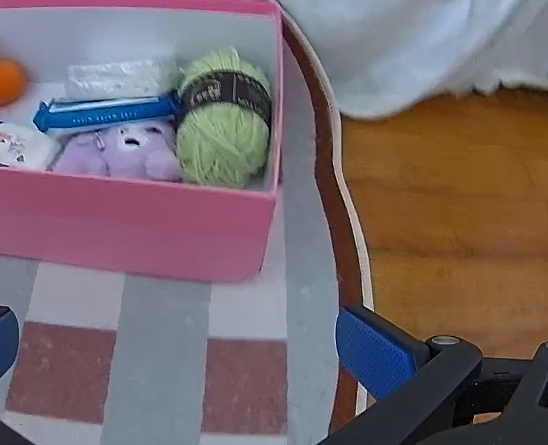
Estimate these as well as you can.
Input: How far back from the lens is pixel (194, 75)? Answer in a sentence.
Output: Relative to the camera, pixel (194, 75) sits at a depth of 40.1 cm.
Input: I wonder if the checked rug seen at (107, 372) is further away from the camera than the small white pack seen at (11, 145). Yes or no?
Output: no
Input: The wooden floor seen at (527, 234) and the pink box seen at (79, 222): which one is nearer to the camera? Answer in a sentence.
Output: Between the wooden floor seen at (527, 234) and the pink box seen at (79, 222), the one that comes first in depth is the pink box.
Input: Need to know the nearer one: the green yarn ball seen at (223, 124) or pixel (378, 195). Answer in a sentence.
Output: Of the two, the green yarn ball seen at (223, 124) and pixel (378, 195), the one nearest the camera is the green yarn ball seen at (223, 124).
